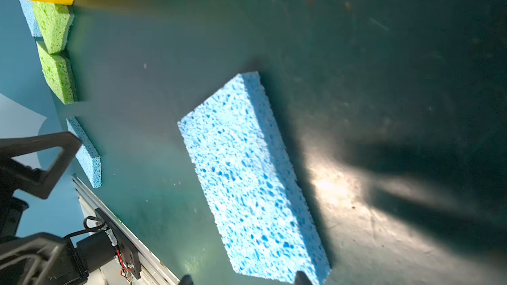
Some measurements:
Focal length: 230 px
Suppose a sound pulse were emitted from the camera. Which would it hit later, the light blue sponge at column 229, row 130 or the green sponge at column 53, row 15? the green sponge
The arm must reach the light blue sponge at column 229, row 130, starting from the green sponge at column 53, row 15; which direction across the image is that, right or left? right
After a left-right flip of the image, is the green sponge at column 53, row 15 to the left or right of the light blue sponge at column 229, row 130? right
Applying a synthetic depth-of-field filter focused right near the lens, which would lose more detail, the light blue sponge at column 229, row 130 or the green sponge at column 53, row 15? the green sponge
